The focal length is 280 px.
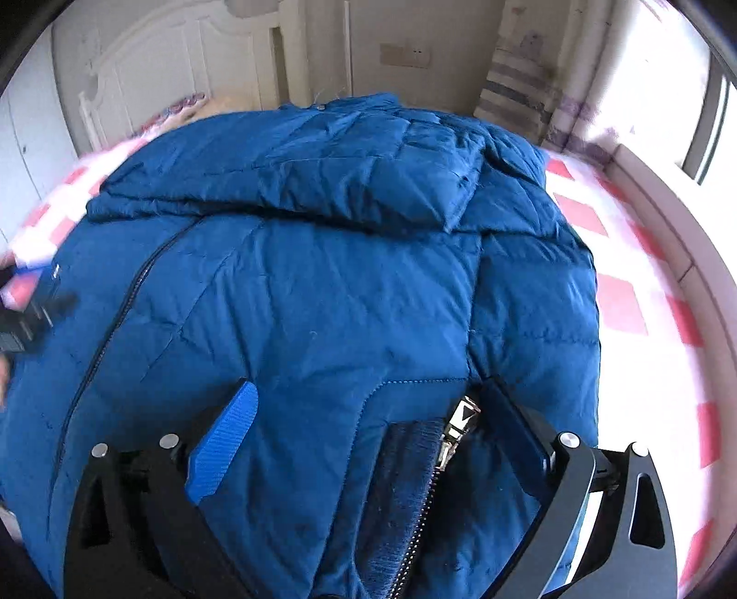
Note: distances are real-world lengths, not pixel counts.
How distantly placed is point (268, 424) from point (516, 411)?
92 mm

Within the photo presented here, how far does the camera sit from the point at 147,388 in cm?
10.1

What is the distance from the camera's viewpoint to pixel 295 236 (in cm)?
15.1

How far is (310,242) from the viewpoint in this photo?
5.82 inches

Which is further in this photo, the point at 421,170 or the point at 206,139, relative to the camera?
the point at 206,139

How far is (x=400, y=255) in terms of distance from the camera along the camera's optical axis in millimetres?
140

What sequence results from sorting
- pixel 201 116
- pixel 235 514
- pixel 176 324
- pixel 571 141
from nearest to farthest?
pixel 235 514
pixel 176 324
pixel 571 141
pixel 201 116

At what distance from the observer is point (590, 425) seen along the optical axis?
0.09 metres

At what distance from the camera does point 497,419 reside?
9.1 cm

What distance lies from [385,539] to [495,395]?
2.61 inches

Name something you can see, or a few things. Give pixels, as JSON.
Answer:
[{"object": "pink-checked bed", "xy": [617, 304]}]

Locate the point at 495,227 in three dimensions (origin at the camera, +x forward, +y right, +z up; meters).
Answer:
(0.142, 0.069, 0.043)

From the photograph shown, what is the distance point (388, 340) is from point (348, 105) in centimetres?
31.5

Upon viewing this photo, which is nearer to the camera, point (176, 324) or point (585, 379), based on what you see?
point (585, 379)

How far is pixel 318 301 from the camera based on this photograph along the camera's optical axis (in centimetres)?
12.9

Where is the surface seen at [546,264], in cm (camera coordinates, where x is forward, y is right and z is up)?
(12.9, 9.3, 2.2)

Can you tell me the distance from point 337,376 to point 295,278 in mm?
55

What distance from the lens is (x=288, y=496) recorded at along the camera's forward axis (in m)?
0.08
